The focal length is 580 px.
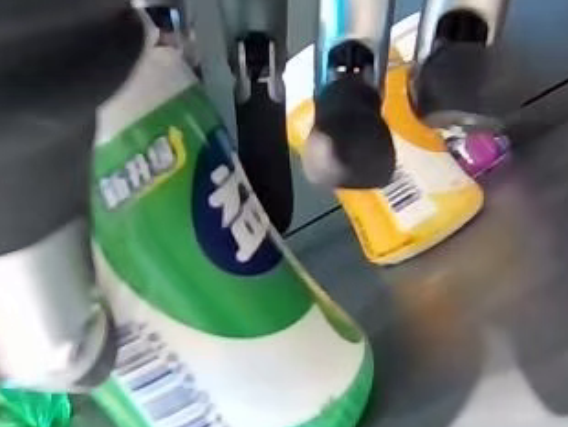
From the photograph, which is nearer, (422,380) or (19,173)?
(19,173)

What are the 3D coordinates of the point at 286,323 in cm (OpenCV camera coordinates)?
(0.1, 2.0, 10.7)

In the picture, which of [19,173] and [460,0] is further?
[460,0]

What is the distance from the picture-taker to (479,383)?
11.3 centimetres

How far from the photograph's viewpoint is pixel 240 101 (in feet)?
0.461

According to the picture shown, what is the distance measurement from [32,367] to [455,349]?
89 millimetres

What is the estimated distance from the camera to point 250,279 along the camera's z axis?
0.104 m

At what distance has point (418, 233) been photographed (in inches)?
9.02

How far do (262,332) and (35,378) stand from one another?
3.7cm

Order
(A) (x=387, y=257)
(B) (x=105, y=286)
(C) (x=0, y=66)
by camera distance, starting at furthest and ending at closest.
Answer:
1. (A) (x=387, y=257)
2. (B) (x=105, y=286)
3. (C) (x=0, y=66)

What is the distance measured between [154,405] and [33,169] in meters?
0.052

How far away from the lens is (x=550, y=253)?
0.151m

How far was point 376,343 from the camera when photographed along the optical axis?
0.537ft

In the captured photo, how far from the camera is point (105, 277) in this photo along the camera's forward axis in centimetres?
9.7

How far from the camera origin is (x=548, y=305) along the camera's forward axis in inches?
4.93

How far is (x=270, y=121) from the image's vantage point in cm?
14.3

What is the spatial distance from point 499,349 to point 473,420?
0.076ft

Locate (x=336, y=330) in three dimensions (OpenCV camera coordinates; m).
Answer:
(0.010, 0.023, 0.113)

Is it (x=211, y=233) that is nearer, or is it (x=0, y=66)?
(x=0, y=66)

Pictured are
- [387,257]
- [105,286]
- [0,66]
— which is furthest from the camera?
[387,257]

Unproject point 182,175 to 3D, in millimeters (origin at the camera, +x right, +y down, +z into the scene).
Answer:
(-17, -7, 99)

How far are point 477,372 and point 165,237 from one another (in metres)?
0.068
